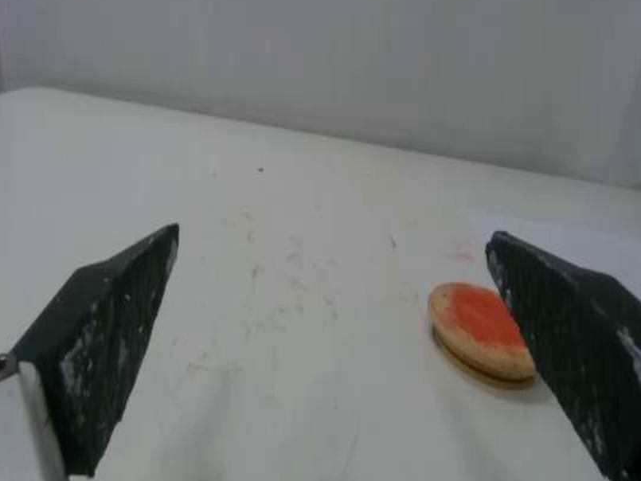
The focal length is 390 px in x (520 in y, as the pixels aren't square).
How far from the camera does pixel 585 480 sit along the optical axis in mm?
174

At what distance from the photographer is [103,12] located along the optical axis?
53.1 cm

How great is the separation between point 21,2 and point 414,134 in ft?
1.929

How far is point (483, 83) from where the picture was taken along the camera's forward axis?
59.0 cm

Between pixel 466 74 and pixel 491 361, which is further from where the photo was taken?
pixel 466 74

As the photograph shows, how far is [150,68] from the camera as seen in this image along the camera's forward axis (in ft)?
1.821

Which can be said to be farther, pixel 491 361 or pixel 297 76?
pixel 297 76

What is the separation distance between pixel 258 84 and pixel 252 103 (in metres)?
0.023

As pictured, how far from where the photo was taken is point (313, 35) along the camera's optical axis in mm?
554

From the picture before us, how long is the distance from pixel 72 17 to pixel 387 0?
0.447m

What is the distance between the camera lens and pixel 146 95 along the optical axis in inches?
22.40

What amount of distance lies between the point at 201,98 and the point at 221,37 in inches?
2.90

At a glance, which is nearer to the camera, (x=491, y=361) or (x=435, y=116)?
(x=491, y=361)

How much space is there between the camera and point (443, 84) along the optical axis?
58.7 cm

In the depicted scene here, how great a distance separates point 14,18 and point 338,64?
46.7 centimetres

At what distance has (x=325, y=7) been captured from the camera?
544 millimetres

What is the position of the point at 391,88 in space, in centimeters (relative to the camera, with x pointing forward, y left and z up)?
(58.4, -10.5, 17.0)

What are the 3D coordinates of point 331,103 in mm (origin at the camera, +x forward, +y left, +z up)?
(585, -16, 155)

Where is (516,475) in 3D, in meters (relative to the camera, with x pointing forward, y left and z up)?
(0.170, -0.084, -0.076)

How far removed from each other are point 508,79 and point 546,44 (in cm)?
6.0

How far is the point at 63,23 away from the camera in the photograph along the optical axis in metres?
0.534
